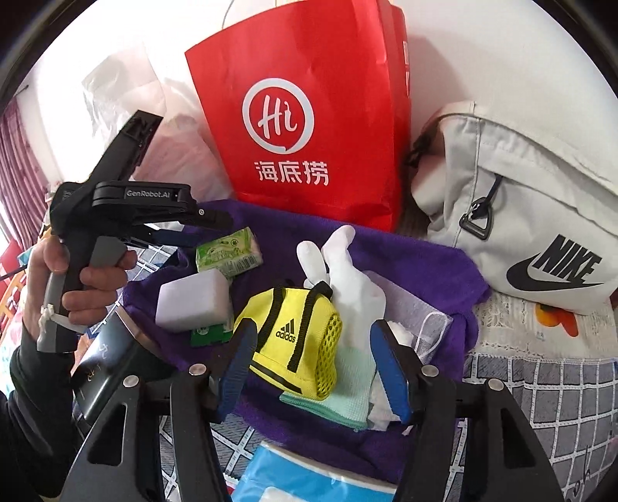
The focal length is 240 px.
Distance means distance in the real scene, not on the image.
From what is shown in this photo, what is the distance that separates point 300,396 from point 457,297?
149 mm

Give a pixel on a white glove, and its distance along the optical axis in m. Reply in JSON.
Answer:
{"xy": [347, 278], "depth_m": 0.178}

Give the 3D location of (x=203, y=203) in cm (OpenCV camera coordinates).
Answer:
(-16.4, -8.8, 31.7)

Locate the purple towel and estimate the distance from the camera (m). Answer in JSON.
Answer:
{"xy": [432, 267], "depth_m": 0.210}

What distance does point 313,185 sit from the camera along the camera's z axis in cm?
25.1

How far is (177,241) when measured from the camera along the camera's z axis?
0.823 ft

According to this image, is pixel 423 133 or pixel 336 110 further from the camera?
pixel 423 133

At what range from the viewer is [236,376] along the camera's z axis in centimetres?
8.0

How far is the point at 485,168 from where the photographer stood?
15.9 cm

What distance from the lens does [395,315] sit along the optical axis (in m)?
0.19

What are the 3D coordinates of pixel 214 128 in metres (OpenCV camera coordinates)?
(-0.127, -0.171, 0.247)

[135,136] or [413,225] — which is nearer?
[135,136]

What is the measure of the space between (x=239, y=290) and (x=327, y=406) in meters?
0.15

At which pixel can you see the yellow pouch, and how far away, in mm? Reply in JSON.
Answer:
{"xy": [295, 342], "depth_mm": 161}

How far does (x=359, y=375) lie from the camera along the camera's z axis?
0.16m

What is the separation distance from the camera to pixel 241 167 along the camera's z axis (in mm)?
279

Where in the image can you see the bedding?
(513, 379)

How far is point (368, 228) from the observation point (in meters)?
0.25

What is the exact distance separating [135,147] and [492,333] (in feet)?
1.21

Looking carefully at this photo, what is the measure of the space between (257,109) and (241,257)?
16.2cm

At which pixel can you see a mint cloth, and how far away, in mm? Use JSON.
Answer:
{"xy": [343, 402], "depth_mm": 149}

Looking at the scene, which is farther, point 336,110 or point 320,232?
point 320,232
